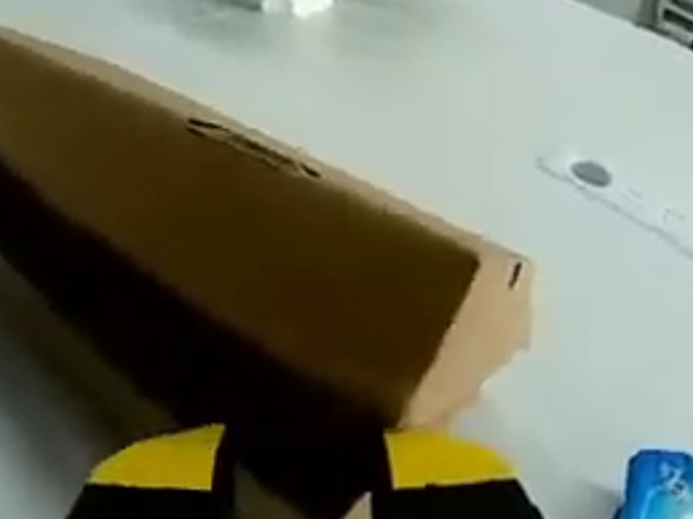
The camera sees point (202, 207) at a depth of 13.3 cm.
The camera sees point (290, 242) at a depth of 12.3 cm.
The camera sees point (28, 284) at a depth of 21.8 cm.
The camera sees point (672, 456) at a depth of 22.6 cm.
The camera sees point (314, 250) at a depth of 12.0 cm.
